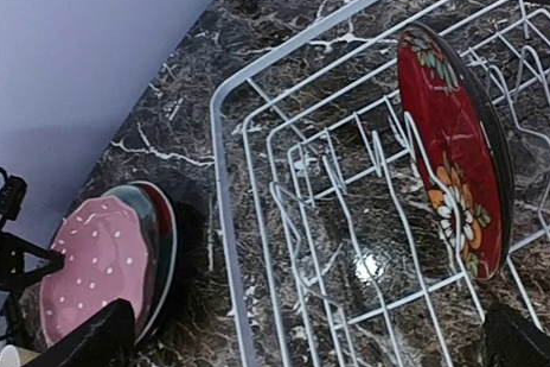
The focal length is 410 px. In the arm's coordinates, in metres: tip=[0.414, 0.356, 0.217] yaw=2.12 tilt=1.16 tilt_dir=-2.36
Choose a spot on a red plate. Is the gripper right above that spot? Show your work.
Red plate: at (488, 196)
Going straight down, the gripper lands at: (453, 360)
Offset right in the image ≈ 0.047 m
Offset up in the image ≈ 0.064 m
Image right, in the arm's axes = (cos(yaw), sin(yaw)) = (cos(2.12), sin(2.12)) = (-0.522, 0.853)
Image up, in the arm's axes = (-sin(yaw), cos(yaw)) = (-0.853, -0.522)
Move = offset right × image right + offset up × image up = 0.047 × (-0.522, 0.853) + 0.064 × (-0.853, -0.522) = (-0.079, 0.007) m
New position = tip + move = (0.414, 0.356) + (-0.079, 0.007) = (0.335, 0.363) m
Length of the move = √((-0.079)² + 0.007²) = 0.079 m
Lined up (within 0.02 m)? 0.079 ≥ 0.02, so no
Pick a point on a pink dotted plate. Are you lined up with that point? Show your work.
Pink dotted plate: at (101, 242)
Going straight down, the gripper lands at: (453, 360)
Offset right in the image ≈ -0.354 m
Offset up in the image ≈ 0.131 m
Image right, in the arm's axes = (cos(yaw), sin(yaw)) = (cos(2.12), sin(2.12)) = (-0.522, 0.853)
Image up, in the arm's axes = (-sin(yaw), cos(yaw)) = (-0.853, -0.522)
Move = offset right × image right + offset up × image up = -0.354 × (-0.522, 0.853) + 0.131 × (-0.853, -0.522) = (0.073, -0.370) m
New position = tip + move = (0.414, 0.356) + (0.073, -0.370) = (0.487, -0.014) m
Length of the move = √(0.073² + (-0.370)²) = 0.377 m
Lined up (within 0.02 m)? 0.377 ≥ 0.02, so no
